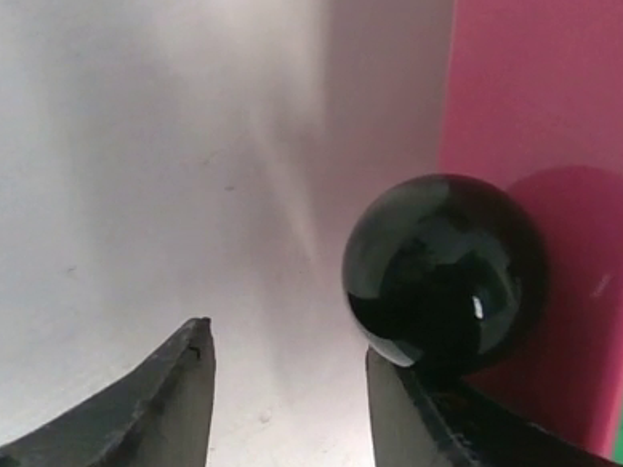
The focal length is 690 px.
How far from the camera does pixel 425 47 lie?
192 mm

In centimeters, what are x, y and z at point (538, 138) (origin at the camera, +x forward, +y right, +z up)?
(10.5, 3.4, 1.4)

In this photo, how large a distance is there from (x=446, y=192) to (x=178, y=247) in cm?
8.9

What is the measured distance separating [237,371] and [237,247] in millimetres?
38

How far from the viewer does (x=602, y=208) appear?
0.099 metres

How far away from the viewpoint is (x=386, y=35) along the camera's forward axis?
0.606ft

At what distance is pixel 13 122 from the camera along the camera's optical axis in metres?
0.146

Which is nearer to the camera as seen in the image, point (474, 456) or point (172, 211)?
point (474, 456)

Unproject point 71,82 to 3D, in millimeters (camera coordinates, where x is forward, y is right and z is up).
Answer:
(149, -52, 33)

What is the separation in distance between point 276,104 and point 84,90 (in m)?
0.047

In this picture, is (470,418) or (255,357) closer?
(470,418)

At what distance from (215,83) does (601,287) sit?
102mm

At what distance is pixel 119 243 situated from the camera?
166 mm

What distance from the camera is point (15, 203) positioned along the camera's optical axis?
0.497ft

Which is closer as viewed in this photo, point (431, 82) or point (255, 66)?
point (255, 66)

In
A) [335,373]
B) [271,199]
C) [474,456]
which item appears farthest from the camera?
[335,373]

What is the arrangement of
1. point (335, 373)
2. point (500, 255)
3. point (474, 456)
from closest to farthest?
point (474, 456) → point (500, 255) → point (335, 373)

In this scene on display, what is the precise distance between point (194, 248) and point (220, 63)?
0.047 metres

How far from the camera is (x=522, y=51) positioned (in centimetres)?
10.5

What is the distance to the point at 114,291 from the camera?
0.169 m

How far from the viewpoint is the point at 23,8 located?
0.140 metres

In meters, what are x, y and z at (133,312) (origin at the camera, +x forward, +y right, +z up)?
(0.174, -0.045, -0.020)

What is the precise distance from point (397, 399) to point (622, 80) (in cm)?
5.5
